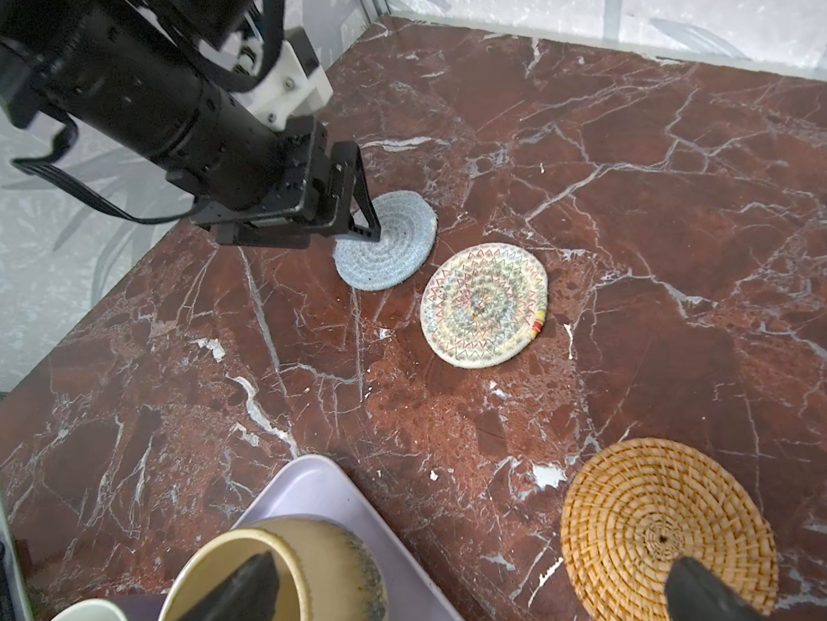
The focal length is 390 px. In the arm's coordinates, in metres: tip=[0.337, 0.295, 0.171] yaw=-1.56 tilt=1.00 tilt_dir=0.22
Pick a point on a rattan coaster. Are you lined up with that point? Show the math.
Rattan coaster: pixel (647, 529)
Spot straight below the gripper: (544, 575)
Gap right in the picture ≈ 0.060 m
Gap up in the picture ≈ 0.020 m
Picture right, in the arm's axes = (cos(yaw), sin(yaw)) = (cos(-1.56), sin(-1.56)) = (0.011, -1.000)
Picture up, in the arm's axes = (-sin(yaw), cos(yaw)) = (1.000, 0.011)
Move = gap right × picture right + gap up × picture up = 0.060 × (0.011, -1.000) + 0.020 × (1.000, 0.011) = (0.021, -0.060) m
New position = tip + move = (0.337, 0.295) + (0.021, -0.060) = (0.358, 0.235) m
Distance to move = √(0.021² + (-0.060)²) = 0.064 m
Lined up (within 0.02 m)? 0.064 ≥ 0.02, so no
